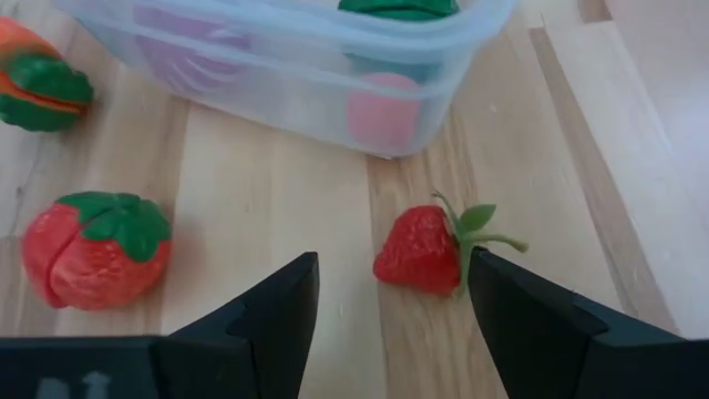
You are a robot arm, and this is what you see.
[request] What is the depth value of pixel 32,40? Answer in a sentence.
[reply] The estimated depth of pixel 32,40 from the camera is 17.1 cm.
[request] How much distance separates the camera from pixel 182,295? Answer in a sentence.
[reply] The image puts pixel 182,295 at a depth of 14.6 cm.
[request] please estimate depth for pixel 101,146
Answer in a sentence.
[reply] From the viewpoint of this photo, pixel 101,146 is 17.7 cm away.
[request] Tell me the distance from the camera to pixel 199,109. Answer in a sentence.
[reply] From the lens, pixel 199,109 is about 18.1 cm away.
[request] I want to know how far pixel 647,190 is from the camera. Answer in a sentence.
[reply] Measured from the camera, pixel 647,190 is 14.9 cm away.
